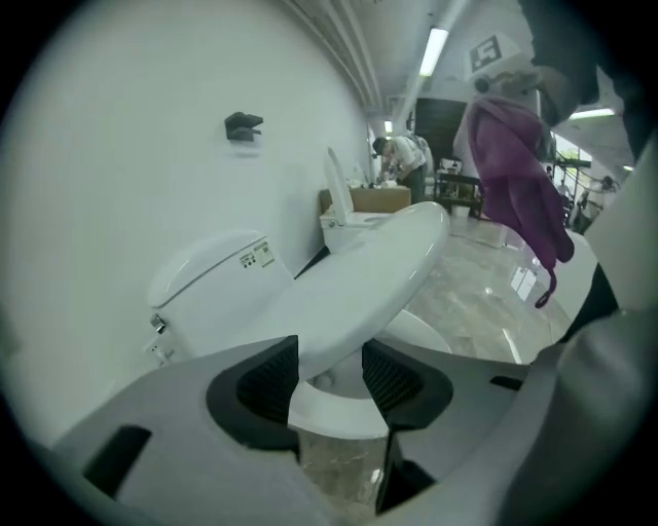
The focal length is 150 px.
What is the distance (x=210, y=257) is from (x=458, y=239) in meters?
2.330

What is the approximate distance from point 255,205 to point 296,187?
42.3 cm

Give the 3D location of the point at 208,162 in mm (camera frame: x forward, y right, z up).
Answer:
(469, -484, 405)

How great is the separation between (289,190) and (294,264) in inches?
20.77

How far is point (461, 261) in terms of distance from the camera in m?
1.218

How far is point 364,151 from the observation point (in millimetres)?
3027

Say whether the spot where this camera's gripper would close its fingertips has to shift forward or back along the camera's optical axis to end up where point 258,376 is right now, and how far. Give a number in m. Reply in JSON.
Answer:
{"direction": "back", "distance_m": 0.055}

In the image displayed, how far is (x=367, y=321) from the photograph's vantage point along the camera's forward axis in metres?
0.091

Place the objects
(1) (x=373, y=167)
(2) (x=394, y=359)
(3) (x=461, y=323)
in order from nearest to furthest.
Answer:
(2) (x=394, y=359)
(3) (x=461, y=323)
(1) (x=373, y=167)

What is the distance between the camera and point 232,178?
0.591 metres

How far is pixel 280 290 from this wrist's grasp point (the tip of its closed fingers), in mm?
447

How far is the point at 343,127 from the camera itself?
177.5cm

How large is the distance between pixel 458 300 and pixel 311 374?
3.881 ft

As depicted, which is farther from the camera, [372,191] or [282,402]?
[372,191]

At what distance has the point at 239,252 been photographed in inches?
15.50

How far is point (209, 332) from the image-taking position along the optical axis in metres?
0.289

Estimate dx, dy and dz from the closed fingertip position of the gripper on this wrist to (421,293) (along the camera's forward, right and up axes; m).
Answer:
(0.868, 0.641, -0.160)

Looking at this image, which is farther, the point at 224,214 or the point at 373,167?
the point at 373,167

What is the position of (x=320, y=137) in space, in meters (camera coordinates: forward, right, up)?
(1.253, -0.074, 1.213)

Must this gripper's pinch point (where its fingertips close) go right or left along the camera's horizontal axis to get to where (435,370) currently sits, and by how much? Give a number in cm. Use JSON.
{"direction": "right", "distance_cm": 3.5}

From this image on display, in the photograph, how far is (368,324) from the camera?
91mm

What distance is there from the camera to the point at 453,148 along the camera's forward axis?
8.930ft

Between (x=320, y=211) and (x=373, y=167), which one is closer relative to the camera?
(x=320, y=211)

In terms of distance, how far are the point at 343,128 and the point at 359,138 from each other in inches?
42.30

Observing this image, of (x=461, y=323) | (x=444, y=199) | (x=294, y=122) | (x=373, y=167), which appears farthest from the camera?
(x=373, y=167)

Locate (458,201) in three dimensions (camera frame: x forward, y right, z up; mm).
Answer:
(2389, 2535, 1192)

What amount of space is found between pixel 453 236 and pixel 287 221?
2048mm
